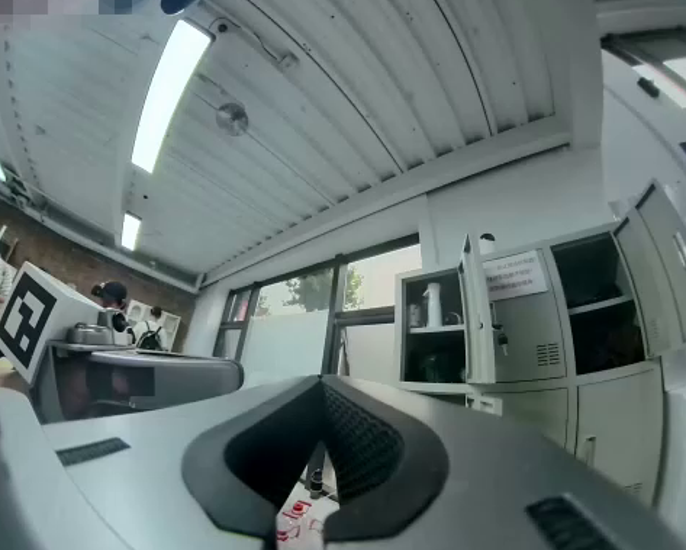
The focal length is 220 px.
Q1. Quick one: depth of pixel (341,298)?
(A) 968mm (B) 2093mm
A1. B

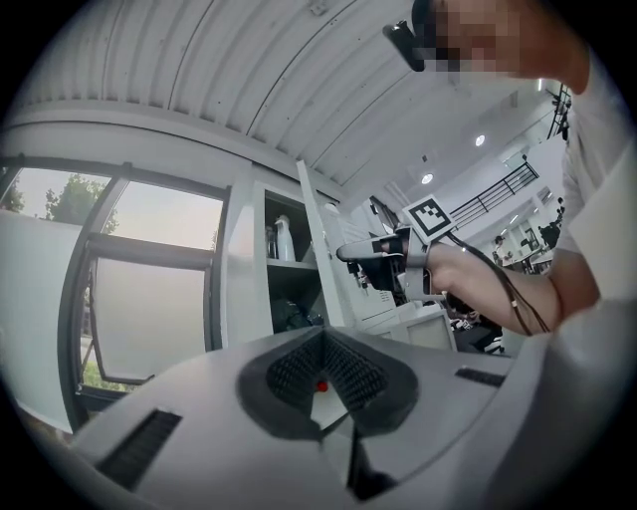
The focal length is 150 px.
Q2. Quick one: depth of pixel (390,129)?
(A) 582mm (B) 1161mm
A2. B

